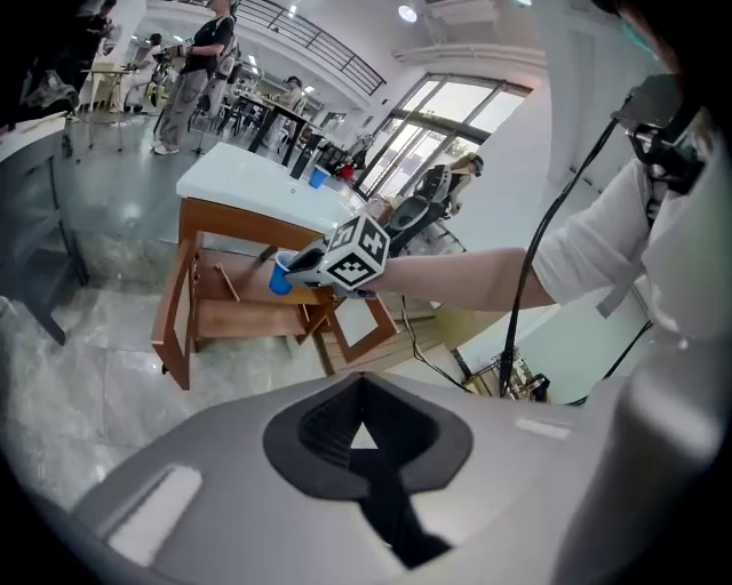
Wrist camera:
est. distance the surface at [440, 158] to the surface at [238, 304]: 3968 mm
straight-line distance the surface at [265, 151] to the surface at [367, 296]: 3500 mm
closest to lens, the surface at [265, 151] or the surface at [367, 296]: The surface at [367, 296]
the surface at [476, 222] / the surface at [233, 160] distance: 2581 mm
the surface at [279, 206] z distance from camera: 351 mm
distance camera to the surface at [440, 158]: 2735 mm
the surface at [238, 304] or the surface at [233, 160] farther away: The surface at [238, 304]
the surface at [476, 222] depth: 2007 mm
